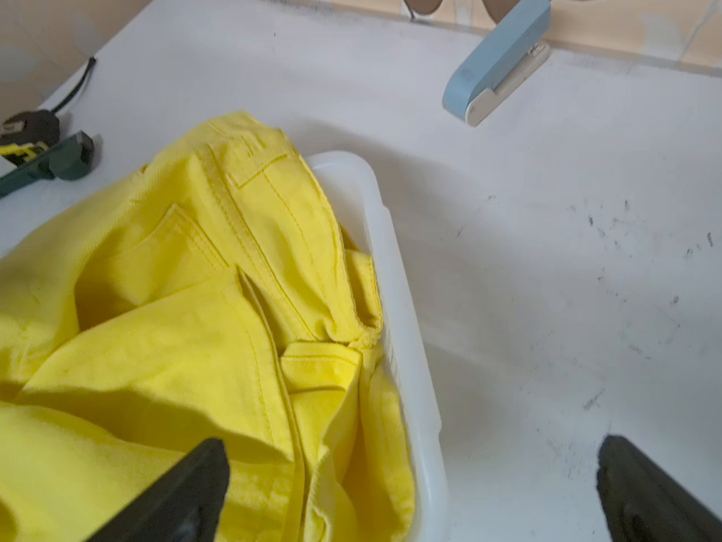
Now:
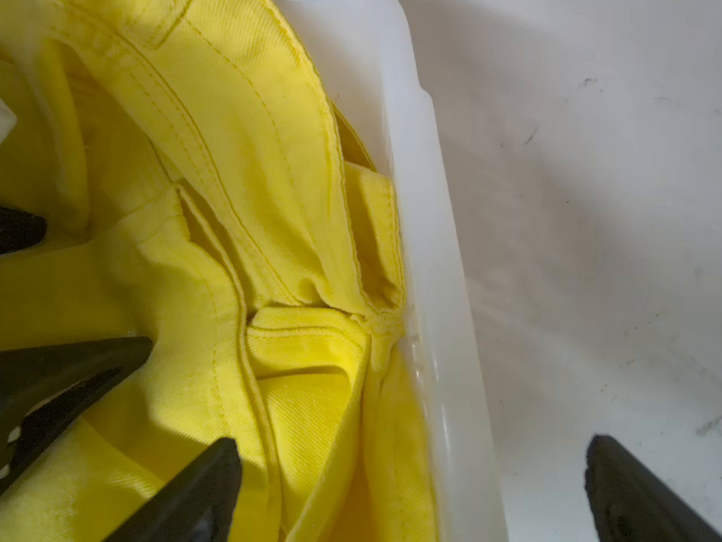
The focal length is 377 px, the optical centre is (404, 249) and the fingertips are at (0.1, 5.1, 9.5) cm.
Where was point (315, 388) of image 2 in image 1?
[325, 397]
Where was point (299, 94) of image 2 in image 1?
[318, 213]
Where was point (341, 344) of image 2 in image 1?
[342, 366]
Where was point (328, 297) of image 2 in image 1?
[333, 333]
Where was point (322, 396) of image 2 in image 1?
[330, 401]
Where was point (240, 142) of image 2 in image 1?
[282, 245]
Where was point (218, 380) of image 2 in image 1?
[262, 391]
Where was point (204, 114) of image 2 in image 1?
[259, 227]
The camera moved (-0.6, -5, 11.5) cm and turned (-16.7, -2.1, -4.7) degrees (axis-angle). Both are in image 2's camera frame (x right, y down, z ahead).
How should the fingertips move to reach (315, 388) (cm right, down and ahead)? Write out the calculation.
In image 1: (325, 397)
Lens distortion: small
Without the rotation = (325, 397) rotated by (16.7, 2.1, 4.7) degrees = (337, 274)
Disparity in y = 274 - 388 = -114 px
Pixels from centre = 274 - 249 = 25 px
Depth = (focal length × move down - pixels from centre × move ahead) / disparity = (377 × (-5) - 25 × 11.5) / (-114) = (-1885 - 287.5) / (-114) = -2172.5 / (-114) = 19.1 cm
Right of the camera ≈ -4.5 cm
Down from the camera ≈ 6.6 cm
Offset = (right, down, depth) - fingertips = (-4.5, 6.6, 19.1) - (0.1, 5.1, 9.5) = (-4.6, 1.5, 9.6) cm
Would the fingertips close on that exact spot? no
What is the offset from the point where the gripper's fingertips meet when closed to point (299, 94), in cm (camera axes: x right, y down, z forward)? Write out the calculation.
In image 1: (318, 213)
Lens distortion: small
Without the rotation = (318, 213) rotated by (16.7, 2.1, 4.7) degrees = (335, 89)
Disparity in x = 335 - 299 = 36 px
Pixels from centre = 335 - 404 = -69 px
Depth = (focal length × move right - pixels from centre × move ahead) / disparity = (377 × (-0.6) - (-69) × 11.5) / 36 = (-226.2 - (-793.5)) / 36 = 567.3 / 36 = 15.8 cm
Right of the camera ≈ -4.4 cm
Down from the camera ≈ -6.0 cm
Offset = (right, down, depth) - fingertips = (-4.4, -6.0, 15.8) - (0.1, 5.1, 9.5) = (-4.5, -11.1, 6.3) cm
Would the fingertips close on that exact spot? no
